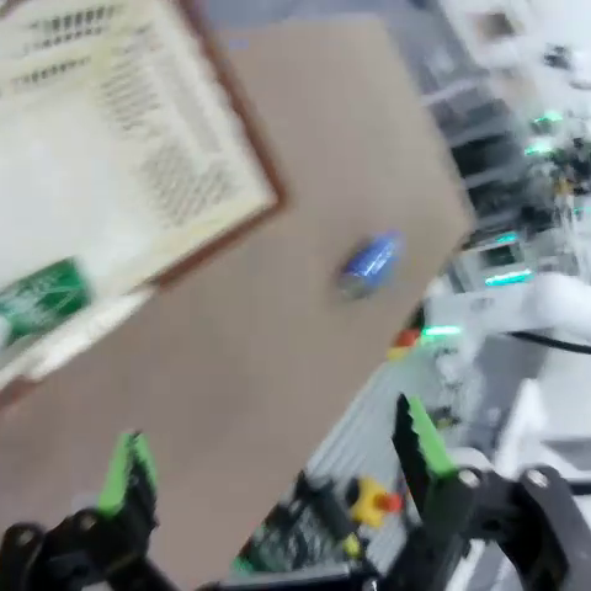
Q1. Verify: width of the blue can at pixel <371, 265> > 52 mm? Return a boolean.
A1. True

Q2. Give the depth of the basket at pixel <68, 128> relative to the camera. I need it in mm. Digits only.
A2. 429

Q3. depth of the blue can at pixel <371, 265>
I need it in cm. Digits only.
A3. 67.8

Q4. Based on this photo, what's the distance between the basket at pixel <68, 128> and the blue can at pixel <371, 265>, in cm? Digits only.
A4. 46.8

